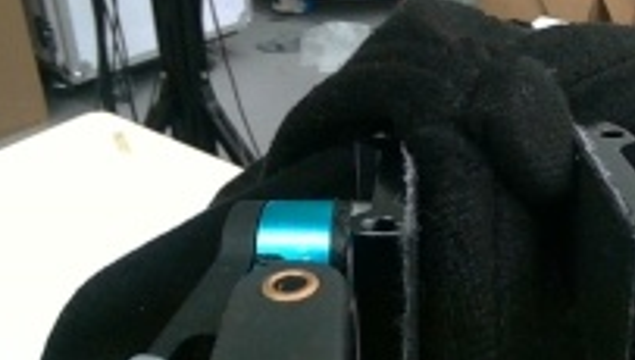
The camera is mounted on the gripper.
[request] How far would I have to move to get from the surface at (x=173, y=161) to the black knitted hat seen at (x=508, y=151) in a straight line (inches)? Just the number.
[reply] 26.4
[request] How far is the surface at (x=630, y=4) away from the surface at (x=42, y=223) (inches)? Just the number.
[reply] 96.6
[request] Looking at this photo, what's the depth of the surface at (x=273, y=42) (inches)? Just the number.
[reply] 107.7
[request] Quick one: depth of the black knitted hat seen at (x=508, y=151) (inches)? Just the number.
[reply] 3.7
